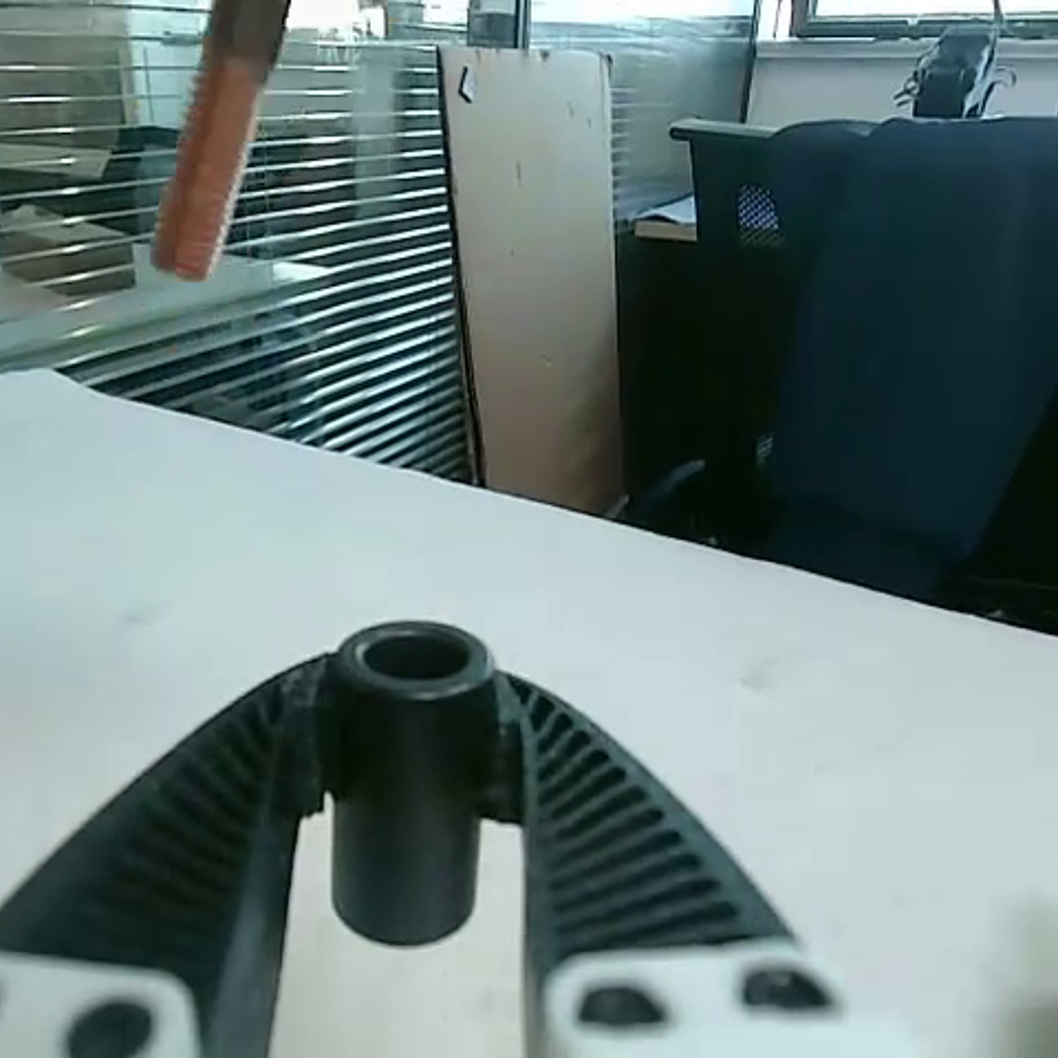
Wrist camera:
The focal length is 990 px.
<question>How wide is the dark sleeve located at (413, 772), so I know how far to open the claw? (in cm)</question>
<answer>2.1</answer>
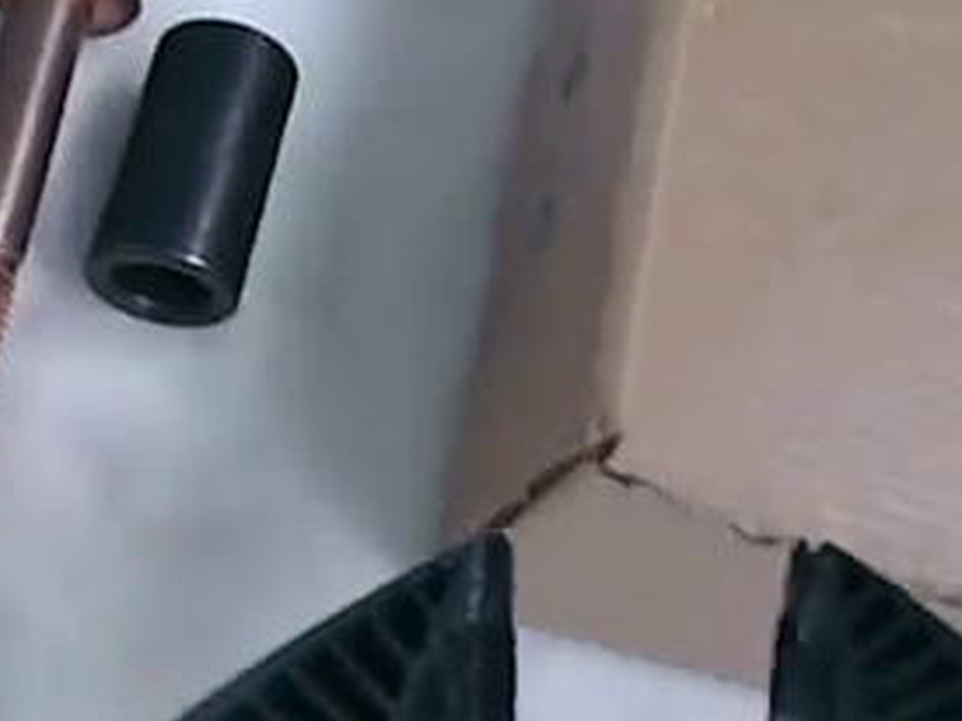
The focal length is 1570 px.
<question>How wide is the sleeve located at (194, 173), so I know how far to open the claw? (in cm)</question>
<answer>1.6</answer>
